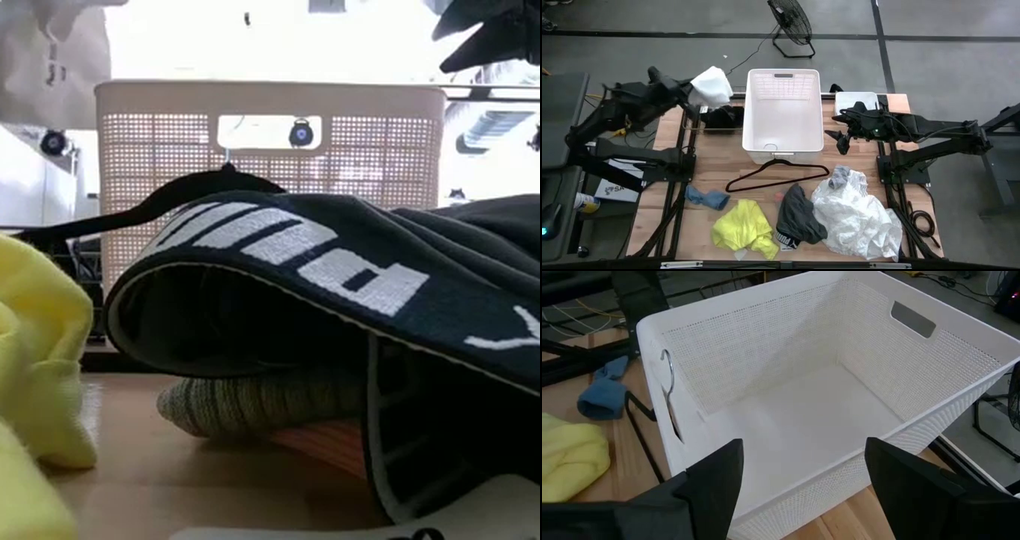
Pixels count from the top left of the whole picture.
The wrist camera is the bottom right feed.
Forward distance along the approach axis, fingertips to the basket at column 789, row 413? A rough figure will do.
34 centimetres more.
